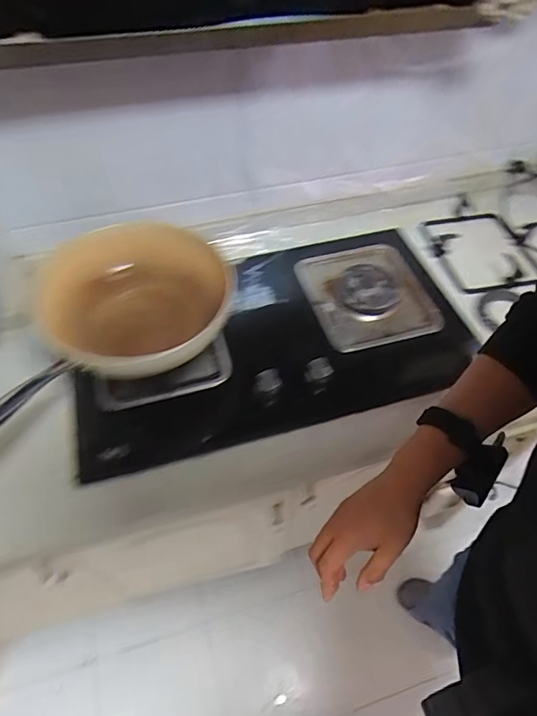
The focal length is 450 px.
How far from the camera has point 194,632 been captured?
1.229 meters

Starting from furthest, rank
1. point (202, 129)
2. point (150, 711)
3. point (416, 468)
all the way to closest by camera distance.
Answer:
1. point (150, 711)
2. point (202, 129)
3. point (416, 468)

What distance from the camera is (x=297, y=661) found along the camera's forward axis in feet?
3.989

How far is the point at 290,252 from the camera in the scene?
0.985 m

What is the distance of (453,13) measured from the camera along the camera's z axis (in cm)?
67.3

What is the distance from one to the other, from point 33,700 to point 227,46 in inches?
57.21

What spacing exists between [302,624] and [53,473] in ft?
3.004

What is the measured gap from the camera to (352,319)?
883 millimetres

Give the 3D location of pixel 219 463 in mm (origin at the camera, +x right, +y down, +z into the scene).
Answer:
(-78, 169, 721)

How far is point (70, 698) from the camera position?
3.682 feet

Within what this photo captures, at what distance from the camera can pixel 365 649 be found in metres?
1.231

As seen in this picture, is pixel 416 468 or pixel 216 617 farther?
pixel 216 617

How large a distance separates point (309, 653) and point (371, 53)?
4.578ft

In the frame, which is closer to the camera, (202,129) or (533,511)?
(533,511)

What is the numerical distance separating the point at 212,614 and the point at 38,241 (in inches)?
41.59

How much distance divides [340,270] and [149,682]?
113.7 centimetres

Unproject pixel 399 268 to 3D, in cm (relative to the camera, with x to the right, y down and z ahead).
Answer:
(27.5, -18.8, 94.3)

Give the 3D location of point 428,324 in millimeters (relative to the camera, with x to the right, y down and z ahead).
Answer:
(310, -66, 868)

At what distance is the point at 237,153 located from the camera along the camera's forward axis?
0.864 m

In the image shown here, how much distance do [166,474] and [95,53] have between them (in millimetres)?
595

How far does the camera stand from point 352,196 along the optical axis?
104.3cm

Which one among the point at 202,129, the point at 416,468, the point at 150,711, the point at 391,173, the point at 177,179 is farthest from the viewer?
the point at 150,711

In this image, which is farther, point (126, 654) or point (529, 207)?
point (126, 654)
